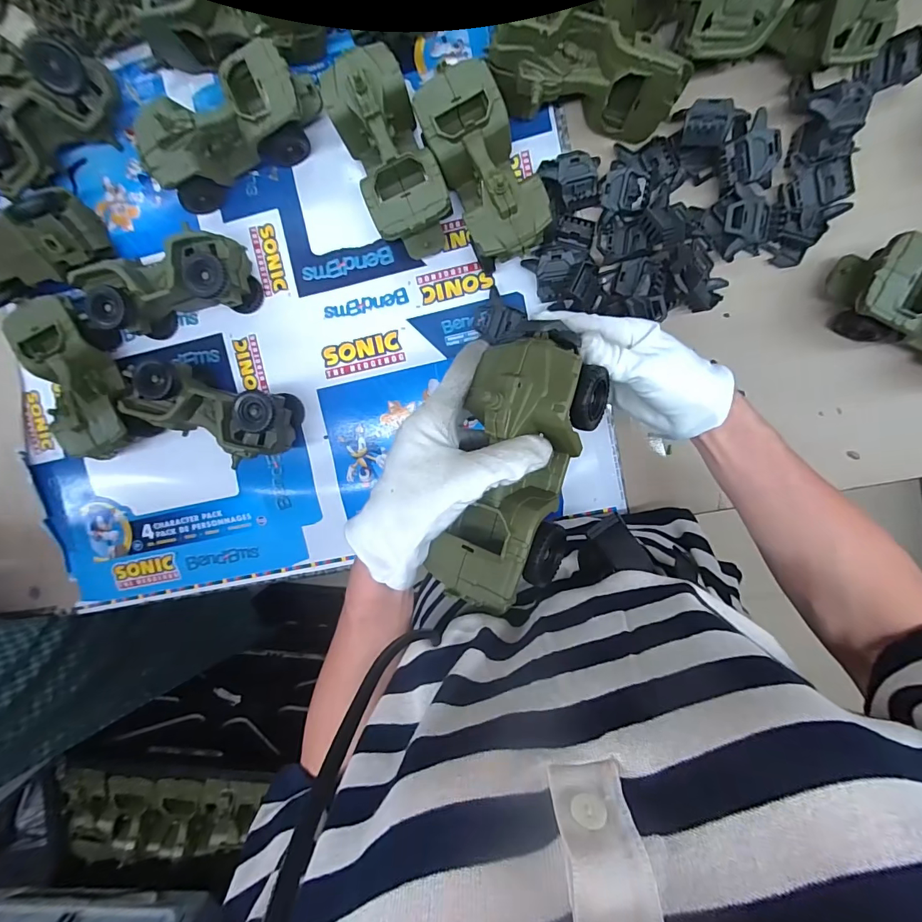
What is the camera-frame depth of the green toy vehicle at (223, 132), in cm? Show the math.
Opposite edges: (151, 177), (311, 80)
Physical size parallel to the image plane ≈ 19.7 cm
Size in pixels = √((311 − 151)² + (177 − 80)²) = 187 px
Focal length ≈ 440 px
Distance = focal length × physical size / size in pixels = 440 × 19.7 / 187 = 46.4 cm
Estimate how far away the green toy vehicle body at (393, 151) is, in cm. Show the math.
Opposite edges: (347, 52), (429, 256)
Physical size parallel to the image plane ≈ 22.6 cm
Size in pixels = √((429 − 347)² + (256 − 52)²) = 220 px
Distance = focal length × physical size / size in pixels = 440 × 22.6 / 220 = 45.2 cm
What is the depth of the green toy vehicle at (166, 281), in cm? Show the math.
Opposite edges: (81, 311), (250, 261)
Physical size parallel to the image plane ≈ 19.5 cm
Size in pixels = √((250 − 81)² + (311 − 261)²) = 176 px
Distance = focal length × physical size / size in pixels = 440 × 19.5 / 176 = 48.8 cm
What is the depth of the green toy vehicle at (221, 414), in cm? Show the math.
Opposite edges: (123, 379), (300, 431)
Physical size parallel to the image plane ≈ 20.8 cm
Size in pixels = √((300 − 123)² + (431 − 379)²) = 184 px
Distance = focal length × physical size / size in pixels = 440 × 20.8 / 184 = 49.7 cm
